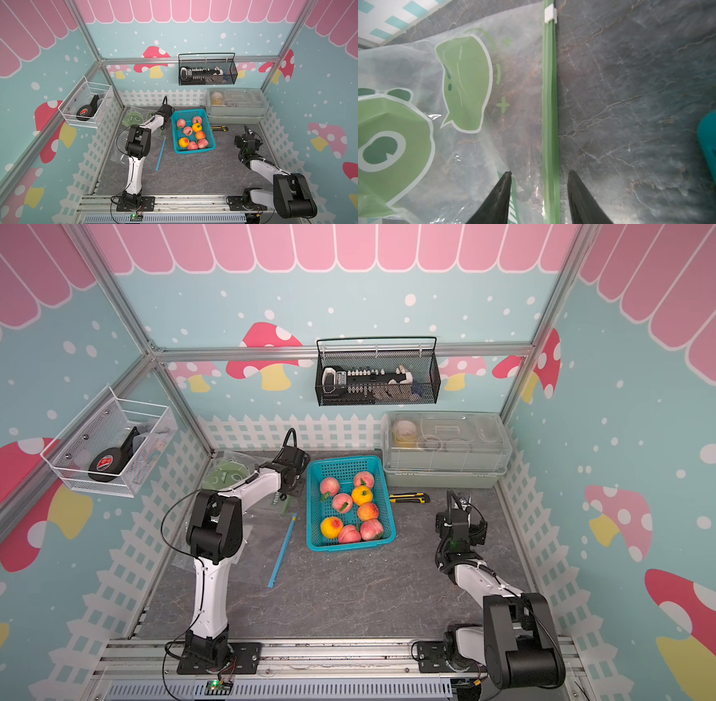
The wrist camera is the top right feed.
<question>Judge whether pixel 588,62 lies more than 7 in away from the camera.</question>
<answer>no</answer>
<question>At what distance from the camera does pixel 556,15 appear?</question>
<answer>Depth: 12.1 cm.</answer>
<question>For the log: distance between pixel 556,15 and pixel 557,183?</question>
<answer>It comes to 15.0 cm.</answer>
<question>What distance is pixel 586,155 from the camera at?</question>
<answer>About 11.1 cm from the camera.</answer>
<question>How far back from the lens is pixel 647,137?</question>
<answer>It's about 9.7 cm away.</answer>
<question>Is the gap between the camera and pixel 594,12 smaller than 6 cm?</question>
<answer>no</answer>
